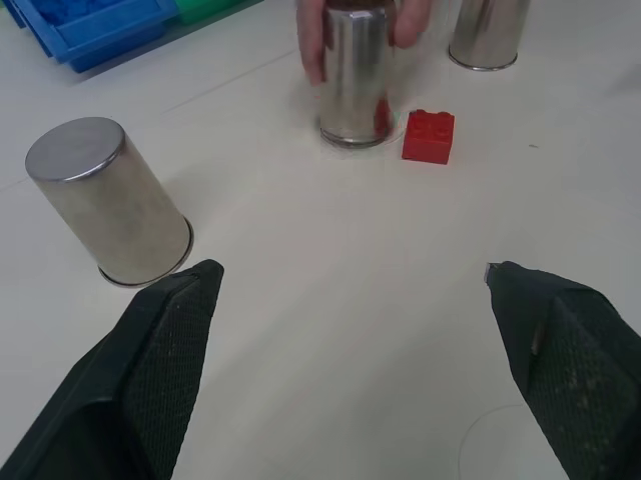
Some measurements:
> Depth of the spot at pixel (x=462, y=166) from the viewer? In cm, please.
Maybe 26.8 cm.
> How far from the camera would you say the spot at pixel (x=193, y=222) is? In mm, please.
Looks like 259 mm.
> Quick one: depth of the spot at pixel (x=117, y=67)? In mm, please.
Close to 380 mm.
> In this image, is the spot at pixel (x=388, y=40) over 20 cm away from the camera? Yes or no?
Yes
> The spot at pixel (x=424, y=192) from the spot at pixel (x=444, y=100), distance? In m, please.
About 0.102 m.
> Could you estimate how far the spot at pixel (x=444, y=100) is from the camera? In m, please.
It's roughly 0.311 m from the lens.
